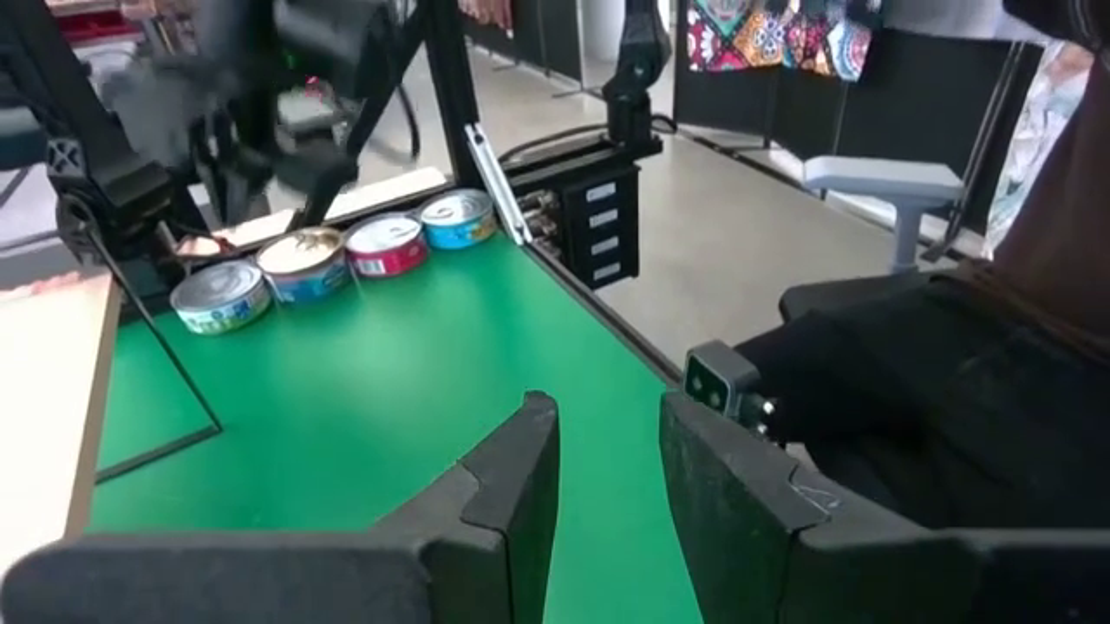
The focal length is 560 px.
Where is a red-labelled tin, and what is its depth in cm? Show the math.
Location: (387, 248)
Edge pixels: (347, 254), (421, 239)
Apparent size = √((421 − 347)² + (254 − 239)²) = 76 px
Physical size ≈ 7.9 cm
Depth = focal length × physical size / apparent size = 560 × 7.9 / 76 = 58.2 cm
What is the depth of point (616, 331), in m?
0.486
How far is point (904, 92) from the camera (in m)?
1.929
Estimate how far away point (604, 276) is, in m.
0.839
